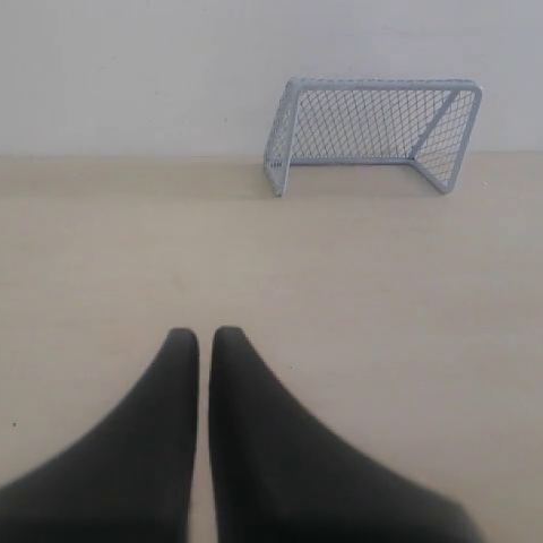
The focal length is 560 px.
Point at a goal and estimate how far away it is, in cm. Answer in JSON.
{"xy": [361, 121], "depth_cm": 68.1}
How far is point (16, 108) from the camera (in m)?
0.631
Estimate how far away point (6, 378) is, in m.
0.363
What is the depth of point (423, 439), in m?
0.338
